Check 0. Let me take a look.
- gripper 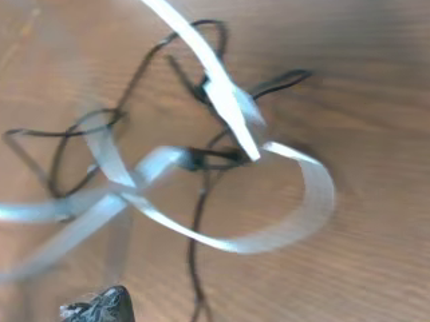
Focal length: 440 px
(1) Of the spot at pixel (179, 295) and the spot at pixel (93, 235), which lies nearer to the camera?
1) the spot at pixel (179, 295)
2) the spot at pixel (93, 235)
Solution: 1) the spot at pixel (179, 295)
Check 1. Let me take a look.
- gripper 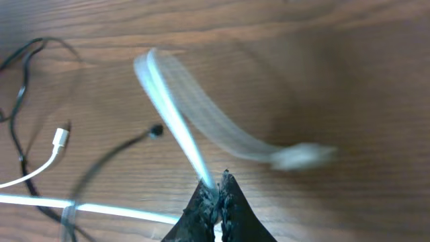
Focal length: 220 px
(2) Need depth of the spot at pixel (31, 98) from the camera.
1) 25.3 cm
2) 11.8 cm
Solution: 1) 25.3 cm
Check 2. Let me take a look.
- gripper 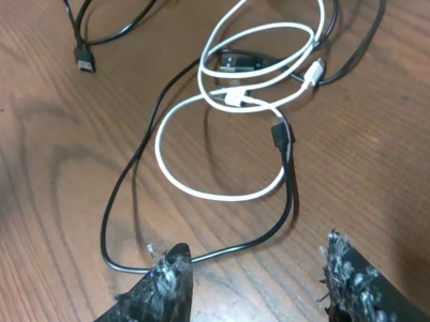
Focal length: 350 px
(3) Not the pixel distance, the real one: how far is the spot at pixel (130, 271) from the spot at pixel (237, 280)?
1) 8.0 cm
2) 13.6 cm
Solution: 1) 8.0 cm
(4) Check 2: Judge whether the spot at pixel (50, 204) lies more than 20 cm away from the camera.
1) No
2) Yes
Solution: 2) Yes
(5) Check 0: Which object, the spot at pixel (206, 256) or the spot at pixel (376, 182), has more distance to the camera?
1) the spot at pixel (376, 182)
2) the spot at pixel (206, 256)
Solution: 2) the spot at pixel (206, 256)
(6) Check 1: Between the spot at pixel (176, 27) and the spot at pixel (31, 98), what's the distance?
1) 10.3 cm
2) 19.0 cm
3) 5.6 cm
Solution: 2) 19.0 cm
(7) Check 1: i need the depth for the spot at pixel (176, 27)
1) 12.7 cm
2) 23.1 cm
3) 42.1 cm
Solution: 2) 23.1 cm
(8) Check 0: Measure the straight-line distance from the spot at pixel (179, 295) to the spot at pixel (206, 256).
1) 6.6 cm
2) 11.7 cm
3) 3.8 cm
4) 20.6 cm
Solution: 3) 3.8 cm
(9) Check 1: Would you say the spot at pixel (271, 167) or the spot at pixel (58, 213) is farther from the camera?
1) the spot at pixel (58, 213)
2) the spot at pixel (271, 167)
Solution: 1) the spot at pixel (58, 213)
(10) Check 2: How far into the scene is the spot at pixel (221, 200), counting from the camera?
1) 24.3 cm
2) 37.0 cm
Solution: 1) 24.3 cm
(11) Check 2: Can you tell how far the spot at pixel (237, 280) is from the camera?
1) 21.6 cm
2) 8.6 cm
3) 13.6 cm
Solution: 1) 21.6 cm
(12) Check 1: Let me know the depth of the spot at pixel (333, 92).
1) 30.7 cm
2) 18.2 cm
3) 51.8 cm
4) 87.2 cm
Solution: 2) 18.2 cm
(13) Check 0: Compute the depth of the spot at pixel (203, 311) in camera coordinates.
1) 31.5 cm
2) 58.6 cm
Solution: 1) 31.5 cm
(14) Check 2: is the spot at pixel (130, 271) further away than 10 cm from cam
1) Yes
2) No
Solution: 1) Yes
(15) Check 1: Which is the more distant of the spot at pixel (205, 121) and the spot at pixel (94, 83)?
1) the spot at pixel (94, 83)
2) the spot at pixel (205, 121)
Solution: 1) the spot at pixel (94, 83)
